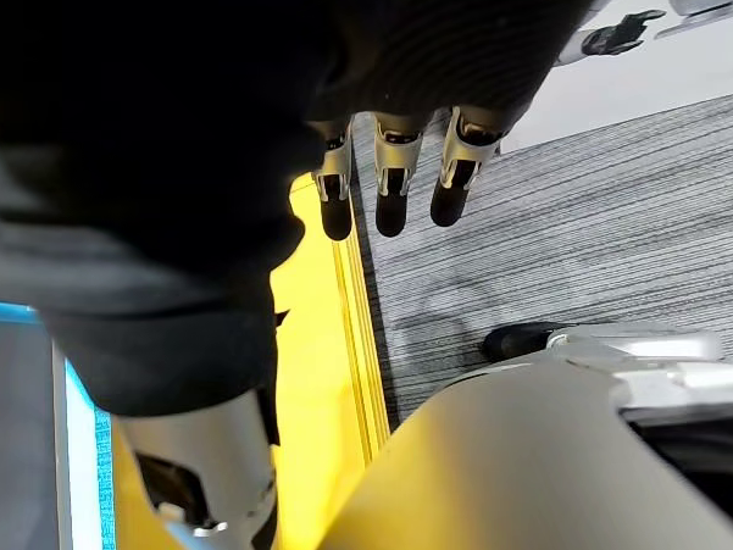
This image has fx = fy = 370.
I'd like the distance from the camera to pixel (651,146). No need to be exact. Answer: Depth: 0.50 meters.
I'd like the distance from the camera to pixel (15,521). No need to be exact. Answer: Depth: 0.60 meters.
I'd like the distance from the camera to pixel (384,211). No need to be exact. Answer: Depth: 0.17 meters.
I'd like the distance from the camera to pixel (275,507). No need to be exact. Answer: Depth: 0.08 meters.
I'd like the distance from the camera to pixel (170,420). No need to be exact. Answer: Depth: 0.06 meters.
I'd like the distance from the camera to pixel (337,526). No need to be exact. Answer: Depth: 0.08 meters.
